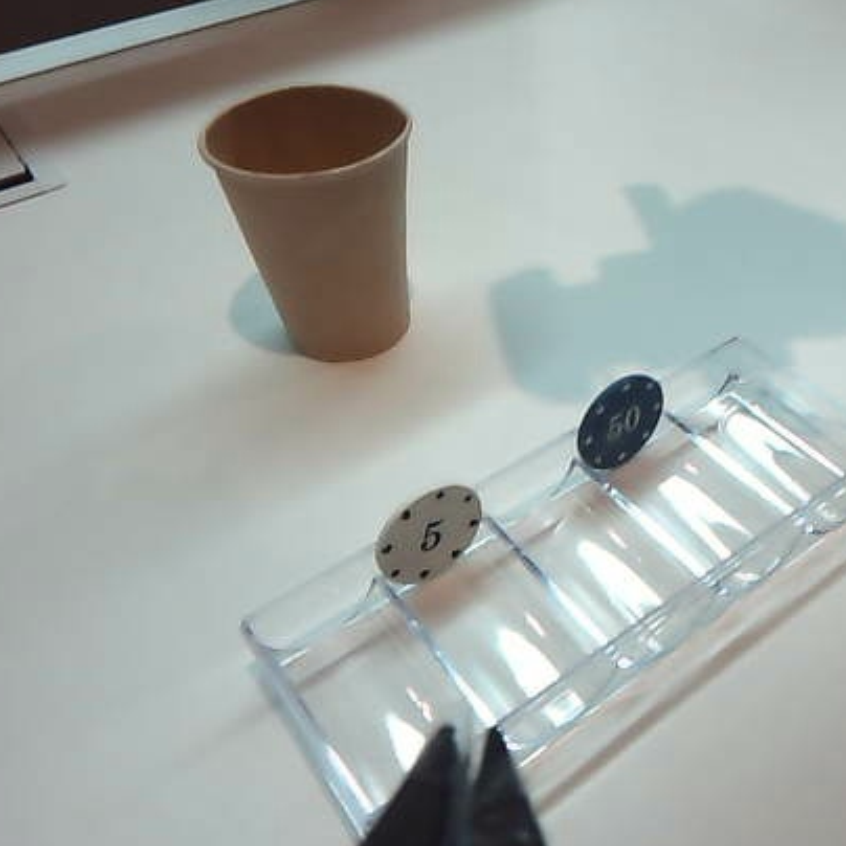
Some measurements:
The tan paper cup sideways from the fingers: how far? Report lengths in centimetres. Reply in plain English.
It's 8.1 cm to the left.
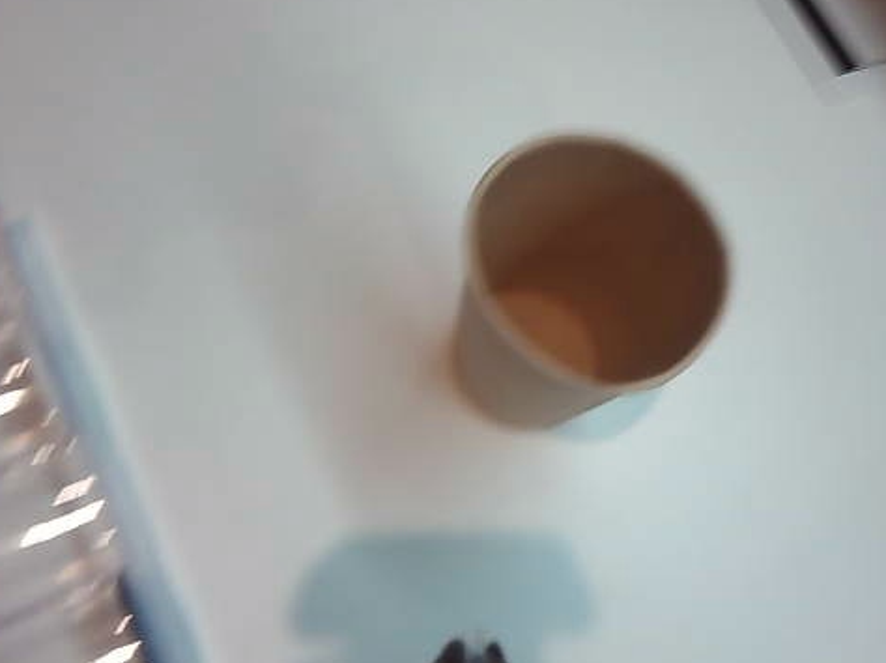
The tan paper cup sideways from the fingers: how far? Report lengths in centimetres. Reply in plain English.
It's 1.8 cm to the right.
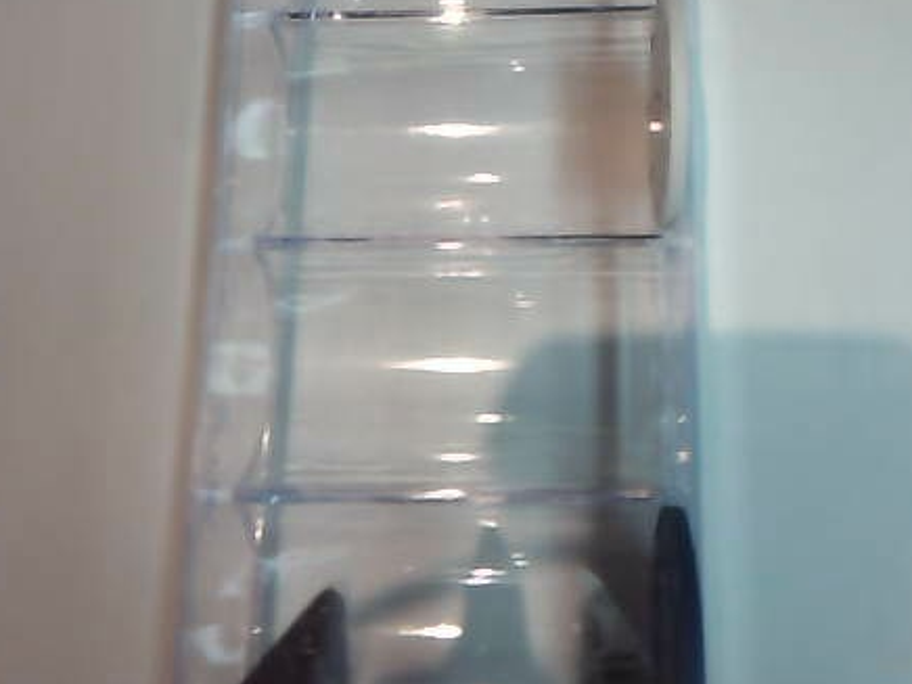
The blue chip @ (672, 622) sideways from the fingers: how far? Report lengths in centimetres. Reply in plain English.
It's 2.5 cm to the right.
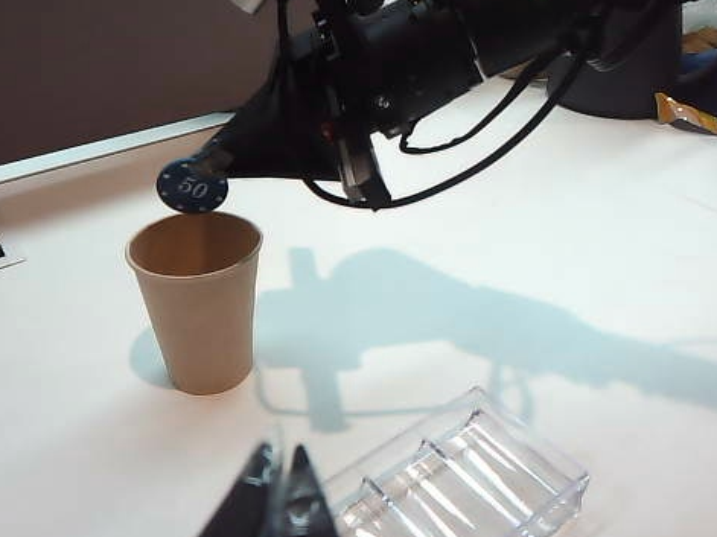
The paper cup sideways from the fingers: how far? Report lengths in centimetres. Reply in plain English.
It's 7.3 cm to the left.
